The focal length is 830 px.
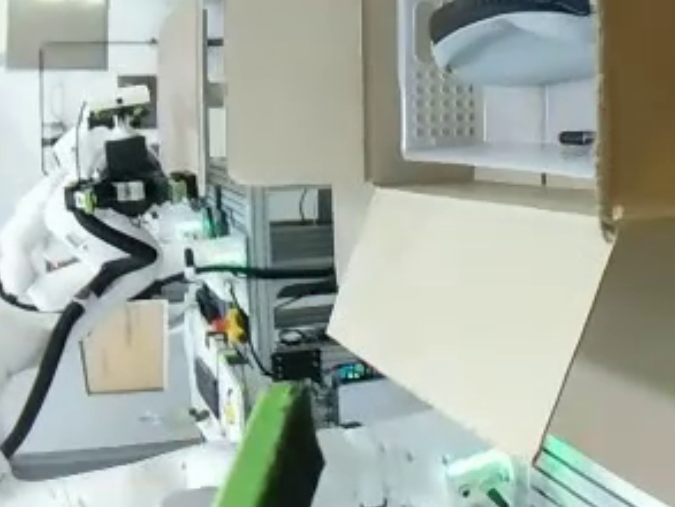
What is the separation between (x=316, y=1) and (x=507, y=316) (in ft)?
1.183

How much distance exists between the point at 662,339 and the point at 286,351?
201.4 centimetres

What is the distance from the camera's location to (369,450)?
963mm

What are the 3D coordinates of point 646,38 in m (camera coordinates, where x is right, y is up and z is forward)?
(0.146, 0.102, 0.367)

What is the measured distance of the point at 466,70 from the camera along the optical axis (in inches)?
22.73

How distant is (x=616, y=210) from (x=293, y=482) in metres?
0.286

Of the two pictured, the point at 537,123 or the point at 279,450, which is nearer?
the point at 279,450

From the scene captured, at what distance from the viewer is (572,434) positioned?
62.6cm

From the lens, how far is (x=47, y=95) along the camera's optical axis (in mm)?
5519

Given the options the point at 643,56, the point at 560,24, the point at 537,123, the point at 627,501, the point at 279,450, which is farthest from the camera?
the point at 627,501

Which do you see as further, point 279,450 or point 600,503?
point 600,503

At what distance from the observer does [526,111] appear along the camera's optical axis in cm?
63.3

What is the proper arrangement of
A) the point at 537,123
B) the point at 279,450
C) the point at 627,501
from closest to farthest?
the point at 279,450, the point at 537,123, the point at 627,501

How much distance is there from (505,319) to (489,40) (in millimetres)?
190

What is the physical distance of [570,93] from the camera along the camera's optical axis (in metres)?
0.578

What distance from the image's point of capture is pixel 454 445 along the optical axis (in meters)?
0.982

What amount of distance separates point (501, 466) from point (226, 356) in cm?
196.1

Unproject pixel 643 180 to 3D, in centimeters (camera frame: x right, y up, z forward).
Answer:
(14.7, 3.4, 38.0)

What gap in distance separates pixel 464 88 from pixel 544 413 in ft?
1.250

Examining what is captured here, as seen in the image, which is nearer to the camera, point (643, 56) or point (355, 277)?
point (643, 56)

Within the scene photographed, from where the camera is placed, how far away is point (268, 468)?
4.87 inches

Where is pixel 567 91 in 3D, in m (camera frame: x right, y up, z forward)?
(0.166, 0.117, 0.578)

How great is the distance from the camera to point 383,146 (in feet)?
2.324
